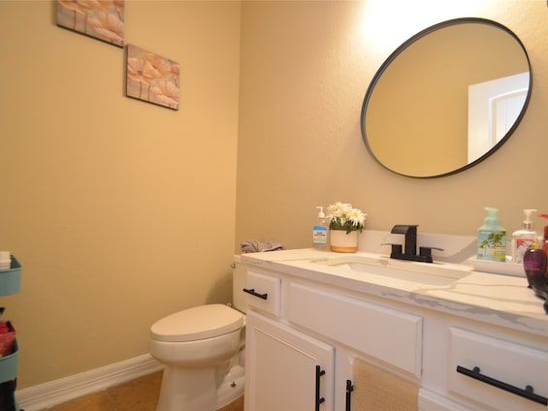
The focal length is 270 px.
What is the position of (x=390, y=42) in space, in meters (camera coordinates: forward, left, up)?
(1.25, -0.54, 0.76)

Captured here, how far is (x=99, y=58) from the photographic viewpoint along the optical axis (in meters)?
1.55

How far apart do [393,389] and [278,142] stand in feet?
4.82

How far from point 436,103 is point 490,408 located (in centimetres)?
104

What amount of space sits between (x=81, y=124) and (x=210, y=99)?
85 cm

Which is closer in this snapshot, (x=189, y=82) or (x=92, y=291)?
(x=92, y=291)

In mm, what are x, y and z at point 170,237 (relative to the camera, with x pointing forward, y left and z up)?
(1827, 690, -217)

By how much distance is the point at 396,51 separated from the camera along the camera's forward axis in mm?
1217

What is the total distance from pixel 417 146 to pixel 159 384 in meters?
1.91

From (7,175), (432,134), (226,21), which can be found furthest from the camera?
(226,21)

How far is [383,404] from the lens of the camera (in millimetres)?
669

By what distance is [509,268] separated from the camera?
79cm

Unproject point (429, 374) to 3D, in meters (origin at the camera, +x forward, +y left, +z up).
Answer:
(0.59, -0.34, -0.37)

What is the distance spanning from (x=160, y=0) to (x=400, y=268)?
2.09 metres

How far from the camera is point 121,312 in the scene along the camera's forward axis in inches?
65.0

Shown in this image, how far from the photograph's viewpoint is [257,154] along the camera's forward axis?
1.98m

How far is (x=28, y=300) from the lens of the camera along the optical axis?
1.37 meters

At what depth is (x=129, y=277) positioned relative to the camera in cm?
168

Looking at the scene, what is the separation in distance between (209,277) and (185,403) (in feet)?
2.68

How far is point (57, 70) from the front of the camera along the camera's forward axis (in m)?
1.44

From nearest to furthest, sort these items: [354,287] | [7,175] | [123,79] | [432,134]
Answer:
[354,287]
[432,134]
[7,175]
[123,79]

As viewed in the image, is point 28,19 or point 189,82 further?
point 189,82

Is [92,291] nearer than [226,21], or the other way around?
[92,291]
